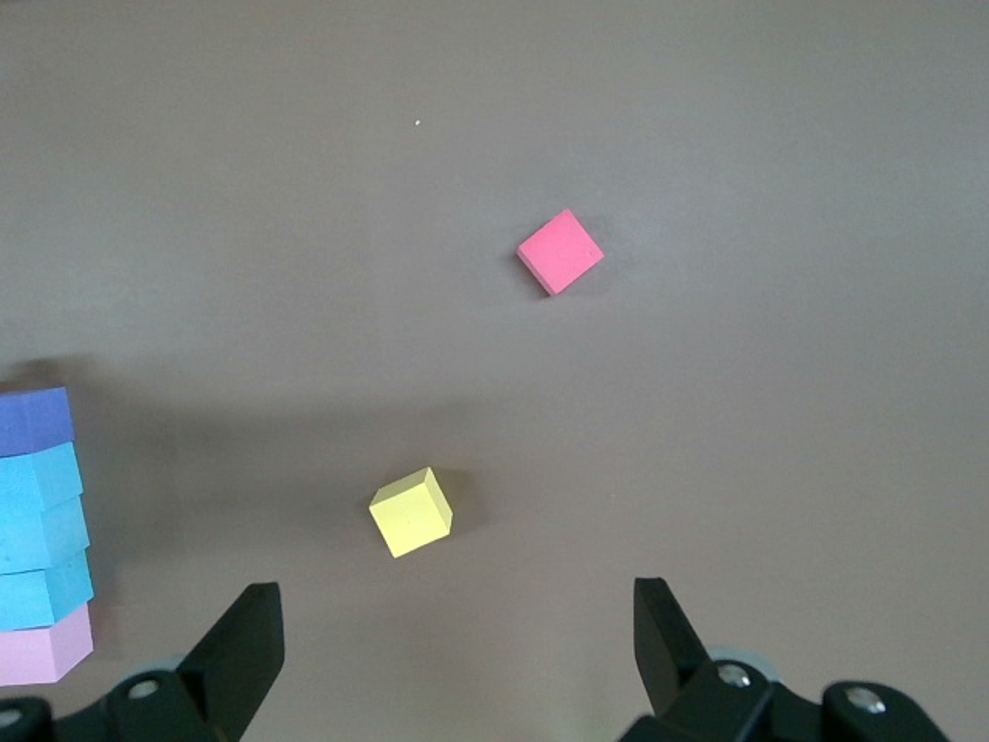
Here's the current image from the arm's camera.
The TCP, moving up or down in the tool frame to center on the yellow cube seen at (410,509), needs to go 13 cm down.
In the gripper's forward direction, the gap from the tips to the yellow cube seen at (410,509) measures 42 cm.
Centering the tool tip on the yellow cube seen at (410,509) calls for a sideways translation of 7 cm to the left.
